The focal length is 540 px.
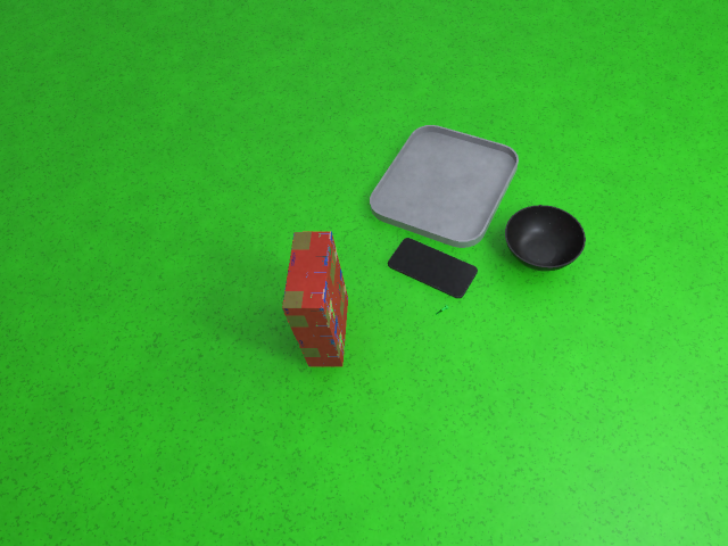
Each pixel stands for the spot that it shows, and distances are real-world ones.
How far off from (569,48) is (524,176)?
470 millimetres

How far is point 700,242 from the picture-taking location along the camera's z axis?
0.996 m

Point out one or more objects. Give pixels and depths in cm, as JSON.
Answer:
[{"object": "bowl", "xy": [545, 238], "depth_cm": 103.3}, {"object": "box", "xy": [316, 299], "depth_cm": 77.4}, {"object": "tray", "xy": [445, 185], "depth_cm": 113.6}, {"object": "phone", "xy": [432, 267], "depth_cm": 101.8}]

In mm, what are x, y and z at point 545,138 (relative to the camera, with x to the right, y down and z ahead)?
(405, -302, 1189)

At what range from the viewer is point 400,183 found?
115.2 cm

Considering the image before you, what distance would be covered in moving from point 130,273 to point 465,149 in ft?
2.446

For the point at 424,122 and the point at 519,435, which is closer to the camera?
the point at 519,435

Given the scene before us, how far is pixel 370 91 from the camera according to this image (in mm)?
1335

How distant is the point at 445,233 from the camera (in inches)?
41.98

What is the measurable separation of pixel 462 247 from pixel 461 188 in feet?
0.502

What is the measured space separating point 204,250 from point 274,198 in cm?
18.4

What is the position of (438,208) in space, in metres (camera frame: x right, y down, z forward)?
(0.153, -0.132, 1.103)

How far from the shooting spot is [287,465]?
852 millimetres

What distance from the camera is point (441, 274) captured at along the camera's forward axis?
100.8cm

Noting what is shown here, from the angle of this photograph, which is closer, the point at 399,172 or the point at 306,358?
the point at 306,358

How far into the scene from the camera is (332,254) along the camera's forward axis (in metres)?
0.847

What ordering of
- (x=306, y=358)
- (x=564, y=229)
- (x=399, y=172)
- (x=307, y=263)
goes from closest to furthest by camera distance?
(x=307, y=263) → (x=306, y=358) → (x=564, y=229) → (x=399, y=172)

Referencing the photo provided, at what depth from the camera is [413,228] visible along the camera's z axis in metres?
1.067
